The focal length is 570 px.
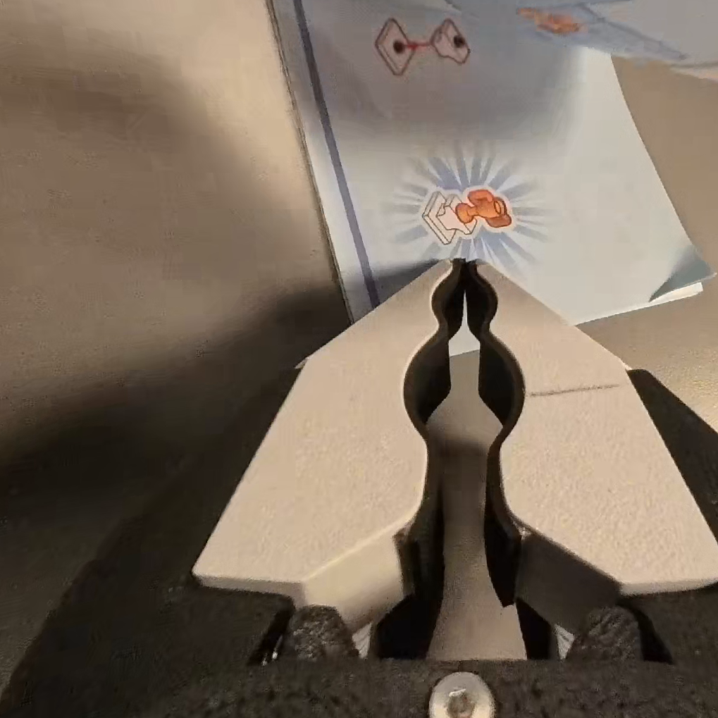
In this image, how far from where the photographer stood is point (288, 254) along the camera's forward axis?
0.15 meters

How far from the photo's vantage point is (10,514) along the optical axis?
13.7 centimetres

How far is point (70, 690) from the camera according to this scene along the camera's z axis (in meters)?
0.06

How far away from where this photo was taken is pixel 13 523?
137mm

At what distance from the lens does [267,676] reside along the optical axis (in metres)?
0.06

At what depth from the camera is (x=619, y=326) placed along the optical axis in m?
0.15

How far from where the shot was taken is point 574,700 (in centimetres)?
5.0

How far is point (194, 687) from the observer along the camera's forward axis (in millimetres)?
62

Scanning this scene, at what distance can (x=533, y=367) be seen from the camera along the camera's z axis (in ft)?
0.31
